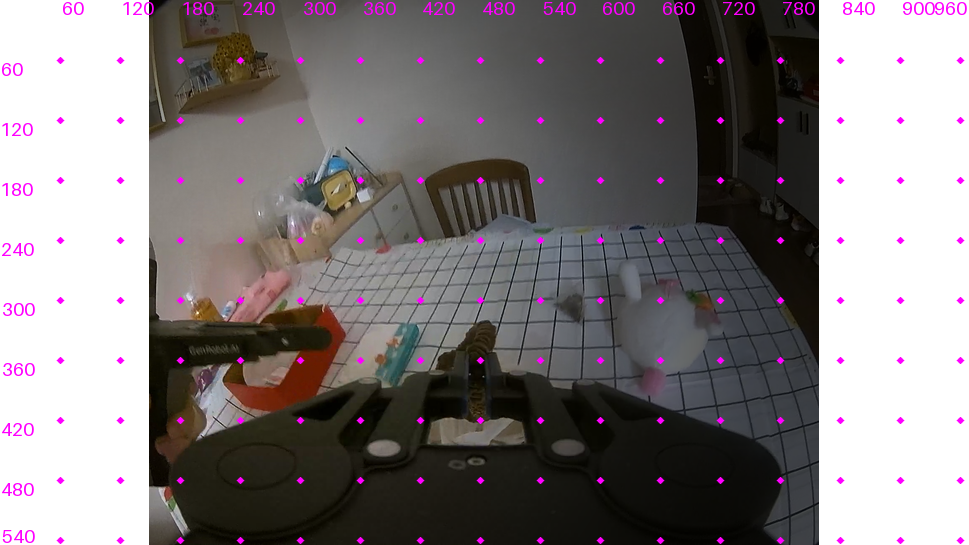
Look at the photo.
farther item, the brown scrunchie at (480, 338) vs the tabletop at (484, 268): tabletop
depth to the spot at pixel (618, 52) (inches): 32.3
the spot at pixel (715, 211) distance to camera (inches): 71.9
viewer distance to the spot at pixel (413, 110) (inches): 44.3
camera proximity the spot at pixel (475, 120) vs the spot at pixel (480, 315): spot at pixel (480, 315)
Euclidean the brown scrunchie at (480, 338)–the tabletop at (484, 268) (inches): 16.0
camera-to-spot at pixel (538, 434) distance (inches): 2.5
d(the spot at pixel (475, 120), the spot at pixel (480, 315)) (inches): 37.6
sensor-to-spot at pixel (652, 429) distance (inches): 2.3
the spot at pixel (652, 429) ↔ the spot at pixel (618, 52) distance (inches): 50.1
